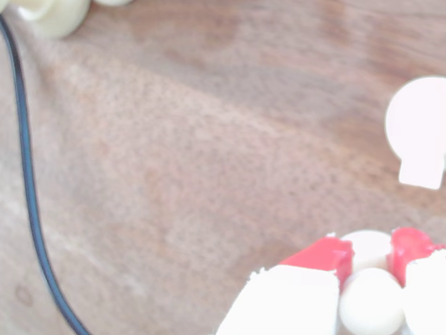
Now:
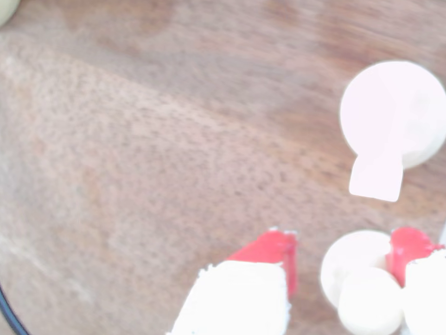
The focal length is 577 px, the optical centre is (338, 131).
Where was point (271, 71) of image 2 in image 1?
[325, 84]
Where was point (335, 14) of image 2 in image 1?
[382, 35]
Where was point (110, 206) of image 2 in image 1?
[169, 204]
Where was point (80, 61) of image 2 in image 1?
[147, 72]
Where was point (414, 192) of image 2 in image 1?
out of view
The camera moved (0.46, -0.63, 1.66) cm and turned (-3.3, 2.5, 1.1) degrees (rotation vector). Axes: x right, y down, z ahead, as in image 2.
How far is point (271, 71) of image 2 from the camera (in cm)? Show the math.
In image 1: (325, 84)
Lens distortion: small
Without the rotation = (325, 84) rotated by (3.3, -2.5, -1.1) degrees = (298, 51)
Parallax in x = 298 - 271 = 27 px
Pixels from centre = 298 - 338 = -40 px
Depth = (focal length * move right - pixels from centre * move ahead) / parallax = (577 * 0.46 - (-40) * 1.66) / 27 = (265.42 - (-66.4)) / 27 = 331.82 / 27 = 12.3 cm
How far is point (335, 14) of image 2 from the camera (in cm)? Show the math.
In image 1: (382, 35)
Lens distortion: small
Without the rotation = (382, 35) rotated by (3.3, -2.5, -1.1) degrees = (355, 0)
Parallax in x = 355 - 335 = 20 px
Pixels from centre = 355 - 338 = 17 px
Depth = (focal length * move right - pixels from centre * move ahead) / parallax = (577 * 0.46 - 17 * 1.66) / 20 = (265.42 - 28.22) / 20 = 237.2 / 20 = 11.9 cm
